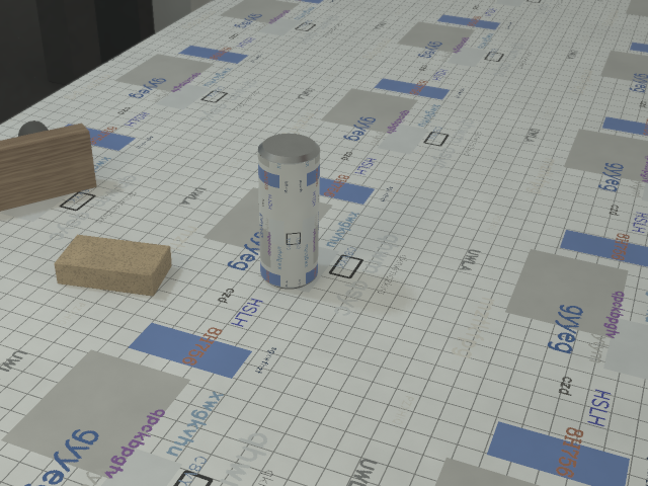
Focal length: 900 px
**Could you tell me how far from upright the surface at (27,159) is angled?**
0 deg

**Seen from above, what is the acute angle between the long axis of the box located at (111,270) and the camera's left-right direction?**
11 deg

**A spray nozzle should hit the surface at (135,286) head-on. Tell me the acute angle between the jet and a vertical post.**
90 deg

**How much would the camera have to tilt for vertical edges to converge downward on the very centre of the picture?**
58 deg

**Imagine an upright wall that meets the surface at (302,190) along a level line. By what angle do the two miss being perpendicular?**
90 deg

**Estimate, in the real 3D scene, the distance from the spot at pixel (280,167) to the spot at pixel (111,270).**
182 mm

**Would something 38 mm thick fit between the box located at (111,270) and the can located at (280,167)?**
yes

